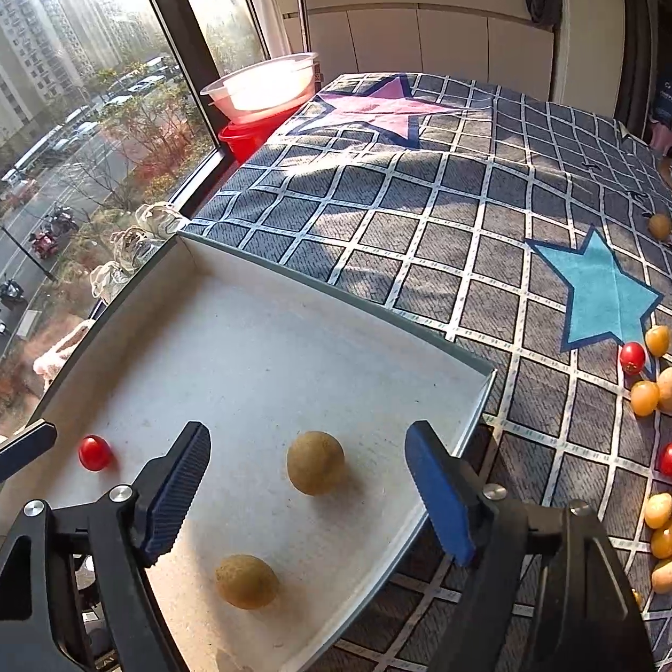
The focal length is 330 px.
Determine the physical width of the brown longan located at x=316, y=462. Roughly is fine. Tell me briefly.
That'd be about 24 mm.

